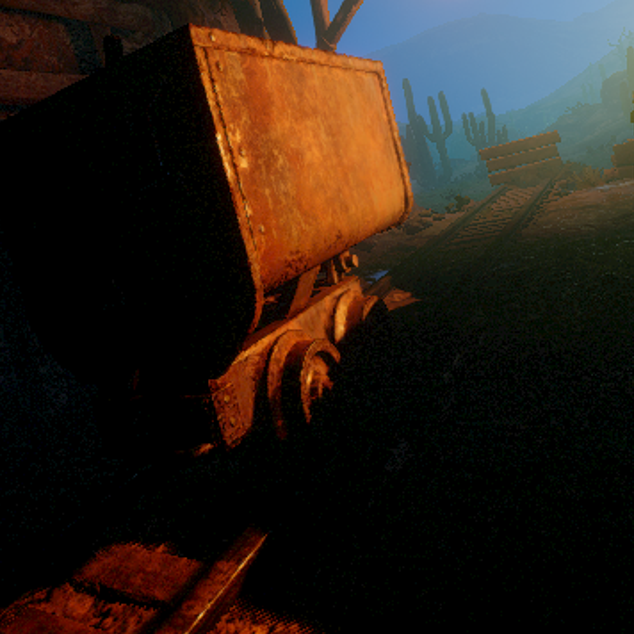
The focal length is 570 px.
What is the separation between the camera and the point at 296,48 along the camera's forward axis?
1849 mm

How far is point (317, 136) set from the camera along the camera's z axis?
1.94 metres

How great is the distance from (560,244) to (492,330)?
1871 millimetres

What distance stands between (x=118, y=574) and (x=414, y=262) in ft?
13.6

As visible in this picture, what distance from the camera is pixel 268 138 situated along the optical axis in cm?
164

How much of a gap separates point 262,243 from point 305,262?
0.98 feet

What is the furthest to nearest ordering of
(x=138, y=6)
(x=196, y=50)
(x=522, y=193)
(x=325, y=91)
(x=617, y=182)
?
(x=522, y=193) → (x=617, y=182) → (x=138, y=6) → (x=325, y=91) → (x=196, y=50)

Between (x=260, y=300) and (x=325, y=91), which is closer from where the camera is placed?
(x=260, y=300)

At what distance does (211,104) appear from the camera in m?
1.40

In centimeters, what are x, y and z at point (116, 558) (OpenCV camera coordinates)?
(-63, 74, 179)

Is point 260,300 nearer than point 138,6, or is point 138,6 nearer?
point 260,300

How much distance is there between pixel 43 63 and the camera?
4.14m

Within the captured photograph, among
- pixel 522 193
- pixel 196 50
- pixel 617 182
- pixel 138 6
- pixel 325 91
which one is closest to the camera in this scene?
pixel 196 50

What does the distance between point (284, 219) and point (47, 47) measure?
380 cm

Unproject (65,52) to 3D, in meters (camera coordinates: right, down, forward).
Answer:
(-2.18, -2.31, 4.45)

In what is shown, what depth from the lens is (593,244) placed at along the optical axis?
14.1 feet

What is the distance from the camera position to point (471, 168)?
3773 cm

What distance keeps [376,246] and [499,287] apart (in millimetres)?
3753

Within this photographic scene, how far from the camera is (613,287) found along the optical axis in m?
3.24

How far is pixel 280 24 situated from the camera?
7328 millimetres

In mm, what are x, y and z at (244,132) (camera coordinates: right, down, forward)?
(-204, -519, 1528)

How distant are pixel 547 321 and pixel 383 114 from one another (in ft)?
4.37

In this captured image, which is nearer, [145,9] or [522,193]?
[145,9]
